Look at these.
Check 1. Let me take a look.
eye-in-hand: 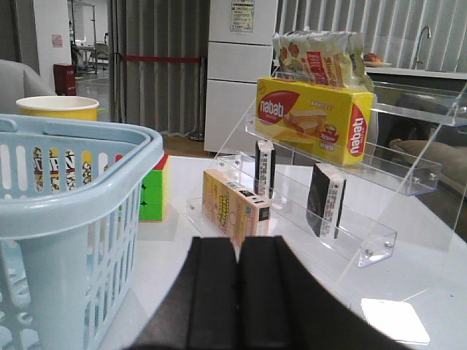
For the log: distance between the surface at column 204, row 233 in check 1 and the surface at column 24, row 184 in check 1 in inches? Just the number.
10

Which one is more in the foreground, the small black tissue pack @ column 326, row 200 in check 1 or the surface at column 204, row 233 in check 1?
small black tissue pack @ column 326, row 200 in check 1

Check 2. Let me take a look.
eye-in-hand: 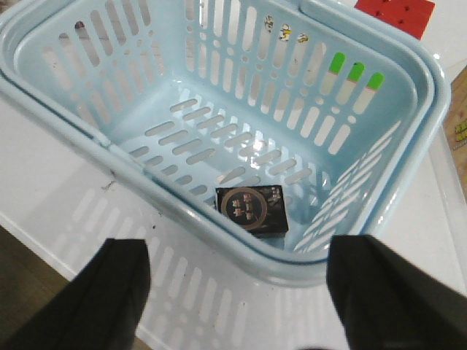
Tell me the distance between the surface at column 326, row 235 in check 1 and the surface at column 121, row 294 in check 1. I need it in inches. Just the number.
9

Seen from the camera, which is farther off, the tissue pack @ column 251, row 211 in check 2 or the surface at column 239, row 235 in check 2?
tissue pack @ column 251, row 211 in check 2

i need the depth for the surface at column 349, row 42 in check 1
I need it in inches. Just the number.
18

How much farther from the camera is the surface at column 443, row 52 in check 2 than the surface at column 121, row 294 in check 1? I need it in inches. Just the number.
6

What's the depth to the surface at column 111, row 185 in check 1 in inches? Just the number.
10

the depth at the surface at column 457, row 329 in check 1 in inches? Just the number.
16

